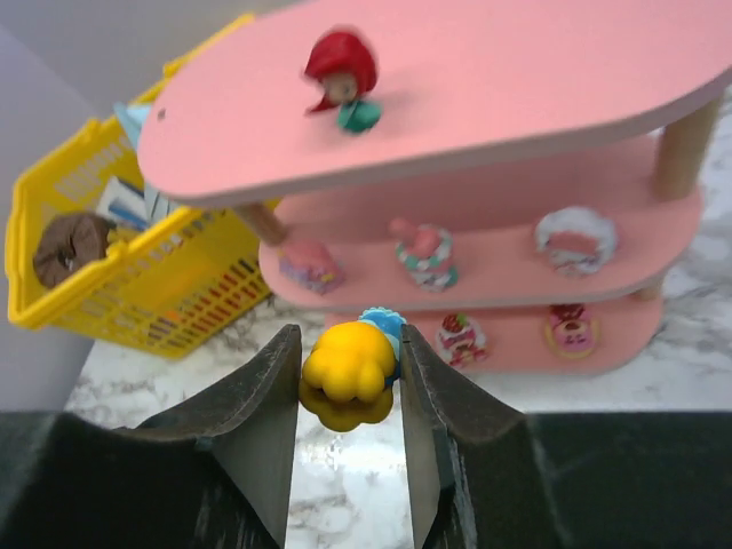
### What's the distance from my viewpoint to the red-haired figurine at (341, 71)? Tell me briefly.
Around 8.6 inches.

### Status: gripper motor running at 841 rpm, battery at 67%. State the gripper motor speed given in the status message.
841 rpm

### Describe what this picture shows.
A dark gripper holds a small yellow and blue toy in front of a tiered pink stand of little figurines, with a yellow basket of items to the left.

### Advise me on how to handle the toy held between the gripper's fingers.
Grip it gently and keep it steady.

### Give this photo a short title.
Figurines on a Tiered Pink Display

### Estimate the distance between the camera and point (284, 270). Answer in a sentence.
Its depth is about 14.9 inches.

